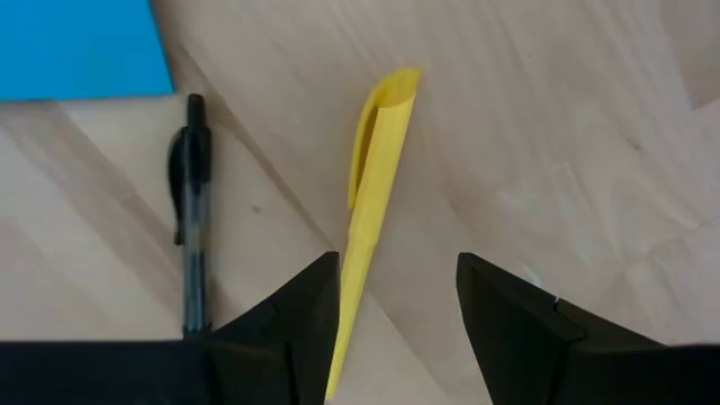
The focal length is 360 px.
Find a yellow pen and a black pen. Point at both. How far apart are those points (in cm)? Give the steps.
Yellow pen: pixel (377, 191), depth ≈ 13.1 cm
Black pen: pixel (189, 225), depth ≈ 13.4 cm
Gap across the image ≈ 7.1 cm
Depth gap = 13.4 - 13.1 = 0.3 cm
Total distance = √(gap across the image² + depth gap²) = √(7.1² + 0.3²) = 7.1 cm
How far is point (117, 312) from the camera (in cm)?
15.0
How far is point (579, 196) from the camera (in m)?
0.142
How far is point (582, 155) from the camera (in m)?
0.137
